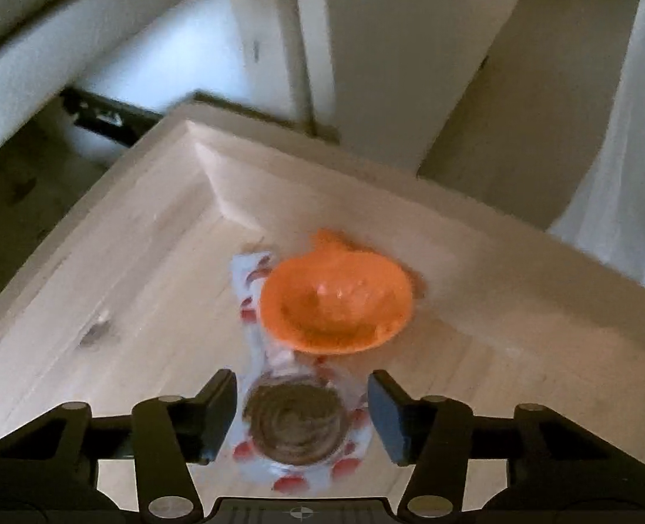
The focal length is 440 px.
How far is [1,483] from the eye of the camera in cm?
5.3

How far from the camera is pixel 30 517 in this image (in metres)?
0.048

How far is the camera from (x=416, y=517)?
0.058 metres

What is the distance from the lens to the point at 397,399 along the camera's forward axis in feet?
0.349

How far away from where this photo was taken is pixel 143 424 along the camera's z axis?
0.083 metres

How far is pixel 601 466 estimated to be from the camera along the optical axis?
0.063 metres

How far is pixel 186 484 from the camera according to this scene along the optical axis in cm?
6.4

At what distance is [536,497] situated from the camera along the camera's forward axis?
0.058 meters

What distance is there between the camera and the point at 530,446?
0.074 m
